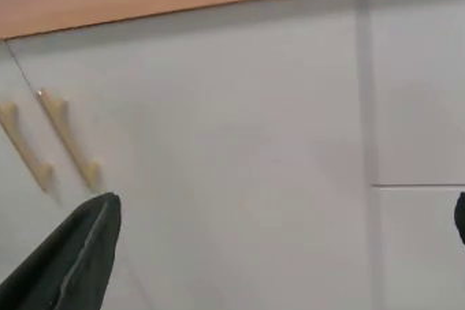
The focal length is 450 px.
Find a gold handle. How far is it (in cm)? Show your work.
Position in the image: (3, 111)
Edge pixels: (1, 104), (50, 181)
Size in the image = sqrt((50 - 1)^2 + (181 - 104)^2) = 91 px
Physical size ≈ 11.9 cm
Depth = focal length * physical size / size in the image = 450 * 11.9 / 91 = 58.8 cm
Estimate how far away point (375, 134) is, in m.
0.469
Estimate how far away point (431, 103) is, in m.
0.435
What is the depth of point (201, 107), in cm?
49.6
